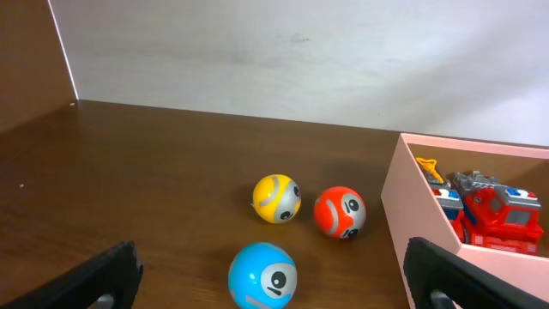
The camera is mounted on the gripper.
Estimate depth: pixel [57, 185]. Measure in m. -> about 0.392m
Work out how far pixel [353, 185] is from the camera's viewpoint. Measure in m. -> about 0.428m
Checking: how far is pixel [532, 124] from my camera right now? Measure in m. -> about 0.576m
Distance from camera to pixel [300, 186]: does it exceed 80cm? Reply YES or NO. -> NO
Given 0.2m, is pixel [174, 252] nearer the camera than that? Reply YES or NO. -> NO
